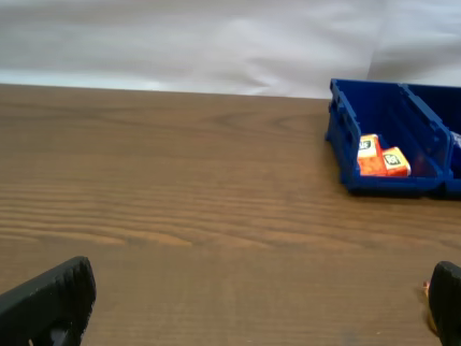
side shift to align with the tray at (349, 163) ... 3.5 in to the right
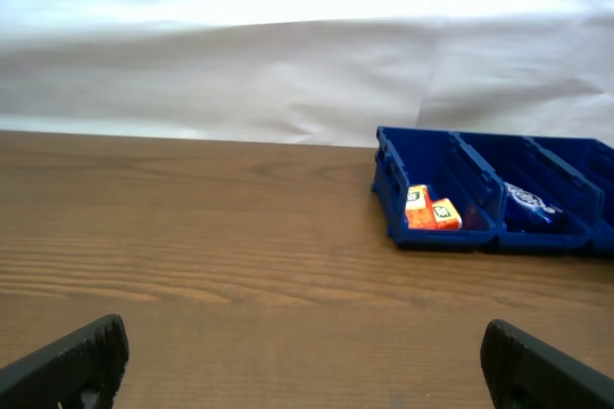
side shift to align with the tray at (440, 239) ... 5.1 in to the right
